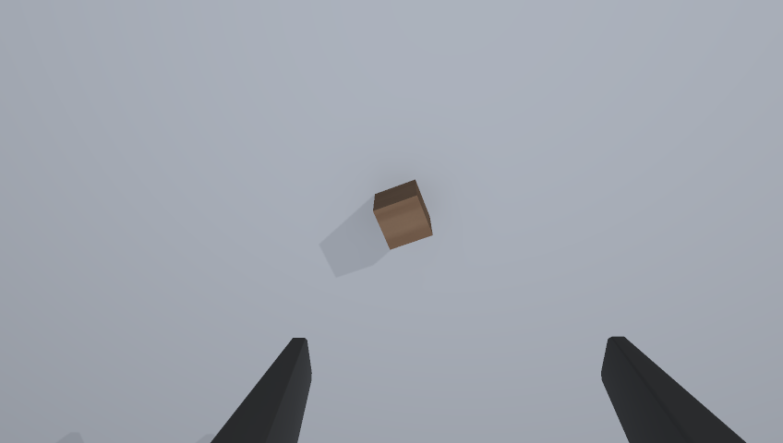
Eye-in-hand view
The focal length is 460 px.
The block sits 97 mm from the gripper's fingertips.
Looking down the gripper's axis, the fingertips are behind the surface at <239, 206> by 115 mm.
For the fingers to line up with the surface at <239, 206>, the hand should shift 98 mm to the left.
